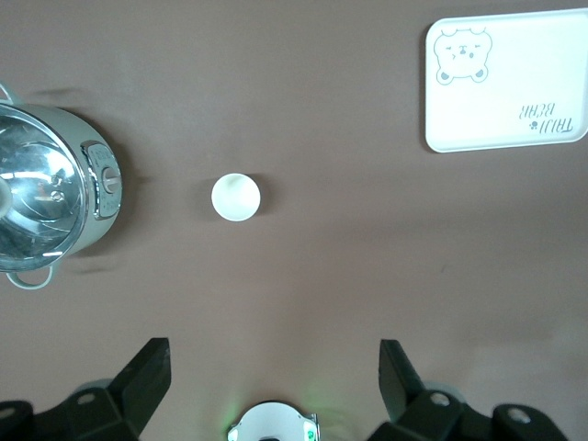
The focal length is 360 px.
Distance from camera to the surface at x=515, y=334: does it exceed 100 cm? Write 1 for yes and 0 for no.

0

Quick one: depth of the surface at x=196, y=23? Measure in cm. Tell me briefly.

Around 58.0 cm.

Which object, the surface at x=495, y=265 or the surface at x=36, y=255, has more distance to the camera? Tell me briefly.

The surface at x=495, y=265.

Depth of the surface at x=562, y=226 from the viewer? Measure in cm. Tell me briefly.

It's 70.1 cm away.

What is the distance between the surface at x=515, y=334 and the surface at x=562, y=226, measured point to point? Measure in cm. Tell me briefly.

I'd say 24.4 cm.

How far is the surface at x=134, y=375 from me, looking through this camera? Measure in cm. Tell me briefly.

I'd say 12.2 cm.

How far would I have to move to get from the surface at x=462, y=283 to the surface at x=495, y=265 in a straight line? Measure in cm. Tell me briefly.

Somewhere around 7.4 cm.

